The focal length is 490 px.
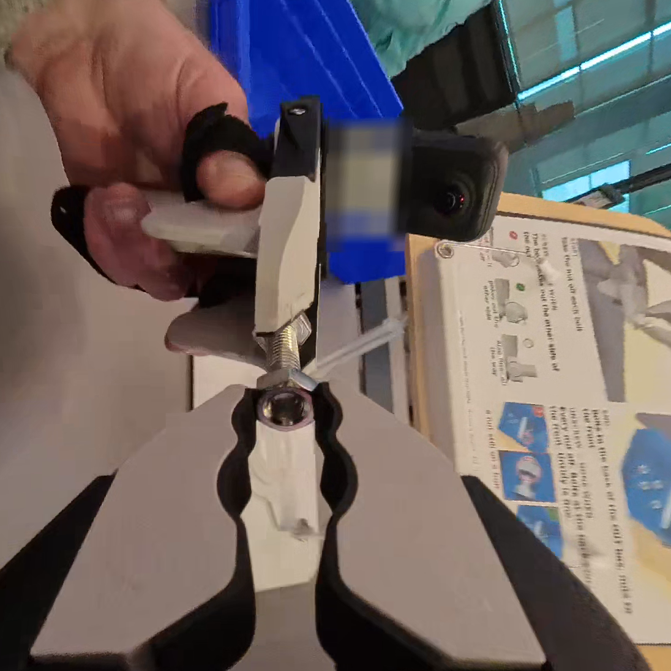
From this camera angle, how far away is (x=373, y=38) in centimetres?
112.6

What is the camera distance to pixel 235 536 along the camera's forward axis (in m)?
0.075

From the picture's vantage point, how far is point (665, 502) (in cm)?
31.6

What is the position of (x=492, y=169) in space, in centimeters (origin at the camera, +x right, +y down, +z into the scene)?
(6.7, -6.9, 24.4)

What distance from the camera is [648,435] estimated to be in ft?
1.102

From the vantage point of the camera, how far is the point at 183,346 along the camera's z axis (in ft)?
0.624

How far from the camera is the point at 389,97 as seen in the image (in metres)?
0.652

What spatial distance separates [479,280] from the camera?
0.356 meters

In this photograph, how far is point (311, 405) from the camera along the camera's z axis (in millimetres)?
134

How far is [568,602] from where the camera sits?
70 millimetres
